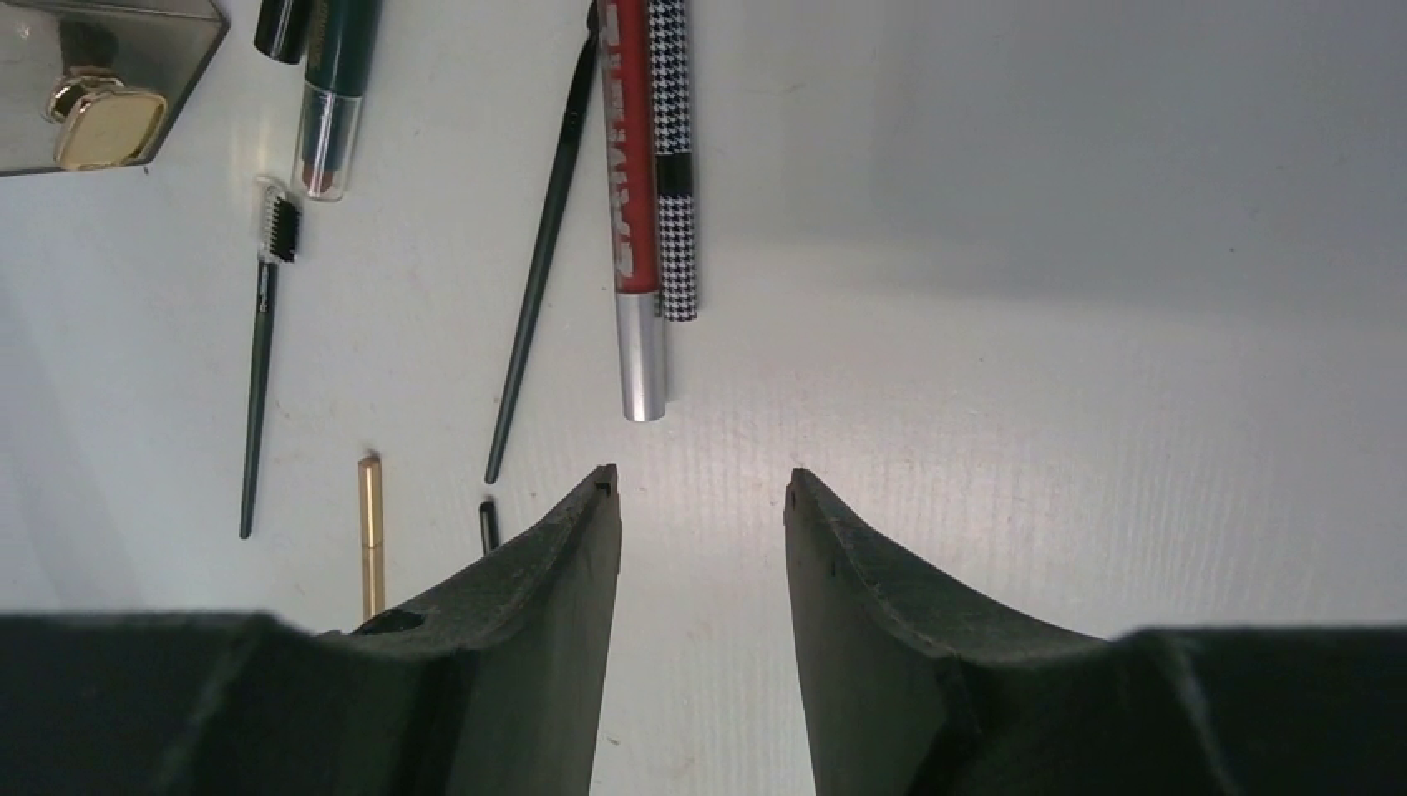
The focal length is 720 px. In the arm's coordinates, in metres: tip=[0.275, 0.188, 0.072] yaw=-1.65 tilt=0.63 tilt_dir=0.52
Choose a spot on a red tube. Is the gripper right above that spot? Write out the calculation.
Red tube: pixel (631, 216)
Going straight down, the gripper lands at: (789, 378)
Error right in the picture ≈ -0.043 m
Error up in the picture ≈ 0.045 m
Picture right, in the arm's axes = (cos(yaw), sin(yaw)) = (cos(-1.65), sin(-1.65)) = (-0.079, -0.997)
Picture up, in the arm's axes = (-sin(yaw), cos(yaw)) = (0.997, -0.079)
Move = error right * picture right + error up * picture up = -0.043 * (-0.079, -0.997) + 0.045 * (0.997, -0.079) = (0.048, 0.039) m
New position = tip + move = (0.275, 0.188) + (0.048, 0.039) = (0.323, 0.227) m
Length of the move = sqrt(0.048^2 + 0.039^2) = 0.062 m
Lined up (within 0.02 m)? 0.062 >= 0.02, so no
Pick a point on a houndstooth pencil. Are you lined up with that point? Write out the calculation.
Houndstooth pencil: pixel (672, 166)
Going straight down, the gripper lands at: (789, 378)
Error right in the picture ≈ -0.033 m
Error up in the picture ≈ 0.058 m
Picture right, in the arm's axes = (cos(yaw), sin(yaw)) = (cos(-1.65), sin(-1.65)) = (-0.079, -0.997)
Picture up, in the arm's axes = (-sin(yaw), cos(yaw)) = (0.997, -0.079)
Move = error right * picture right + error up * picture up = -0.033 * (-0.079, -0.997) + 0.058 * (0.997, -0.079) = (0.060, 0.028) m
New position = tip + move = (0.275, 0.188) + (0.060, 0.028) = (0.335, 0.216) m
Length of the move = sqrt(0.060^2 + 0.028^2) = 0.066 m
Lined up (within 0.02 m)? 0.066 >= 0.02, so no
